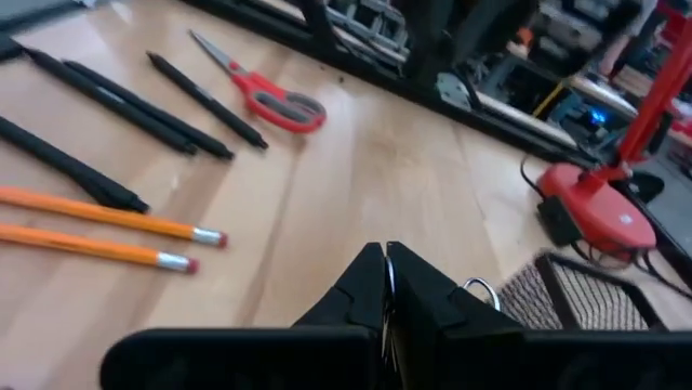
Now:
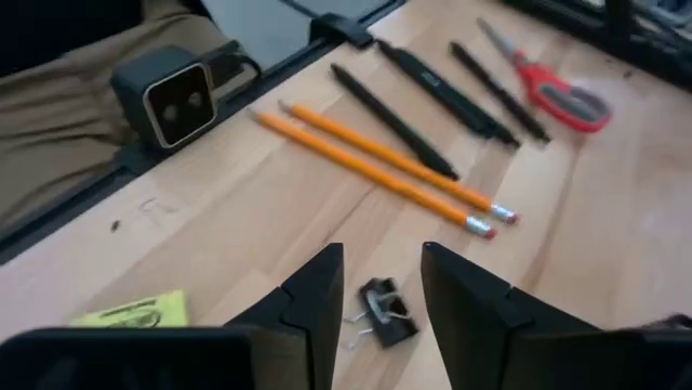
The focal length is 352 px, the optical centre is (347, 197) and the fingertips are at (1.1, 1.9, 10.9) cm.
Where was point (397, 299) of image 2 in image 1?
out of view
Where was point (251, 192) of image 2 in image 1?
out of view
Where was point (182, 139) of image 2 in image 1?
out of view
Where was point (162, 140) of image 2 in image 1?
out of view
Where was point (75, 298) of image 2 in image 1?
out of view
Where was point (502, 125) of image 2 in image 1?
[210, 137]
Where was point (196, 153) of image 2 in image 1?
out of view
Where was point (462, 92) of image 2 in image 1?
[155, 107]
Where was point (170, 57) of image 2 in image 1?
out of view
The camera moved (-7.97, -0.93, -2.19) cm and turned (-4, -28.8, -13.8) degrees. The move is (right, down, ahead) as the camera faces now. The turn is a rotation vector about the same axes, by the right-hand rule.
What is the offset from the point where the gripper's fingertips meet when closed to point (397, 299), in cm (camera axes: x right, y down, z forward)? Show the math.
In image 1: out of view, so can't triangulate
Depth by eye ≈ 18.9 cm
Right of the camera = (x − centre x) × depth ÷ focal length = (397 − 347) × 18.9 ÷ 352 = 2.7 cm
Down from the camera = (y − centre y) × depth ÷ focal length = (299 − 197) × 18.9 ÷ 352 = 5.5 cm
Offset = (right, down, depth) − fingertips = (2.7, 5.5, 18.9) − (1.1, 1.9, 10.9) = (1.6, 3.6, 8.0) cm
Between the fingers? no
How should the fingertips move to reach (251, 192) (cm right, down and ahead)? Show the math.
In image 1: out of view, so can't triangulate
Depth by eye ≈ 21.4 cm
Right of the camera = (x − centre x) × depth ÷ focal length = (251 − 347) × 21.4 ÷ 352 = -5.8 cm
Down from the camera = (y − centre y) × depth ÷ focal length = (192 − 197) × 21.4 ÷ 352 = -0.3 cm
Offset = (right, down, depth) − fingertips = (-5.8, -0.3, 21.4) − (1.1, 1.9, 10.9) = (-6.9, -2.2, 10.5) cm
Between the fingers? no
